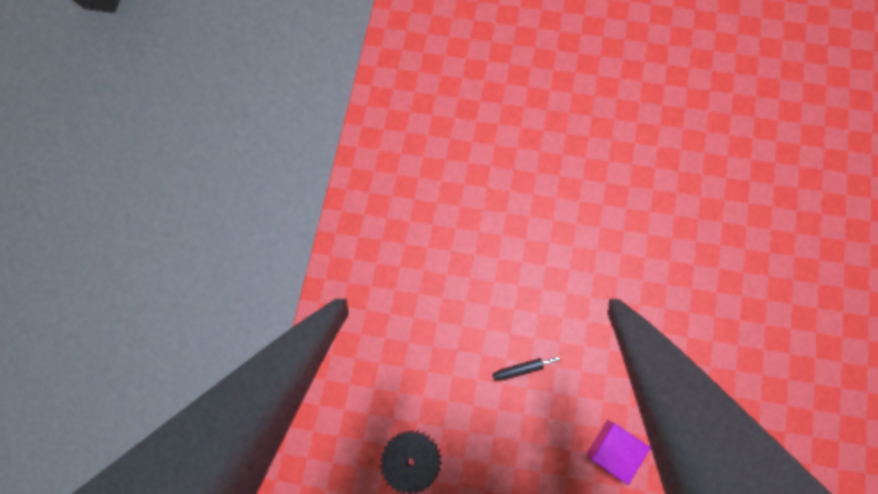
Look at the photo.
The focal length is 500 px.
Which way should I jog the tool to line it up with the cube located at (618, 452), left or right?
Right!
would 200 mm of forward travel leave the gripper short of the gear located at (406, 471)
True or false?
false
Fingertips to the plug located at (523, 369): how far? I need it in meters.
Distance is 0.228 m.
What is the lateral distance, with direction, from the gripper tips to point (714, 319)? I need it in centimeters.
It comes to 17.4 cm right.
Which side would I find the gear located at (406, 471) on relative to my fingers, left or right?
Pretty sure it's left.
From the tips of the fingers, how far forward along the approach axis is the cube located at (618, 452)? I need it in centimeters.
Looks like 11.3 cm.
